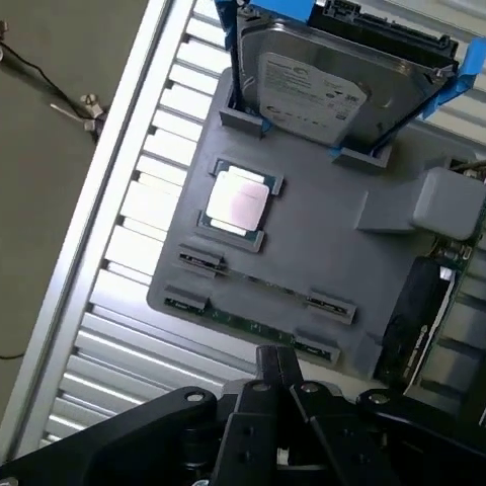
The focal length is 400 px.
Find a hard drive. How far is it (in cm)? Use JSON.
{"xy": [340, 80], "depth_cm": 20.2}
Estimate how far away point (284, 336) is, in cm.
32.1
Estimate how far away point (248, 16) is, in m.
0.180
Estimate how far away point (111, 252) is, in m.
0.338
